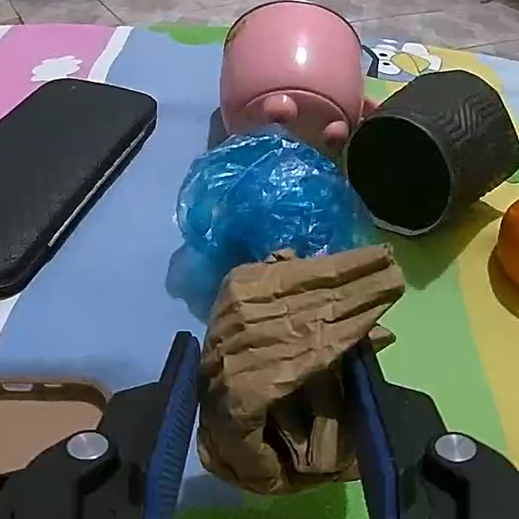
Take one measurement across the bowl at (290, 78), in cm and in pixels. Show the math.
Actual span ≈ 7.3 cm
Edge pixels: (221, 60), (364, 87)
Span in the image = √((364 - 221)² + (87 - 60)²) = 146 px
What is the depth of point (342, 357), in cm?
10.9
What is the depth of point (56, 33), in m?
0.387
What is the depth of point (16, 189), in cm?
23.1
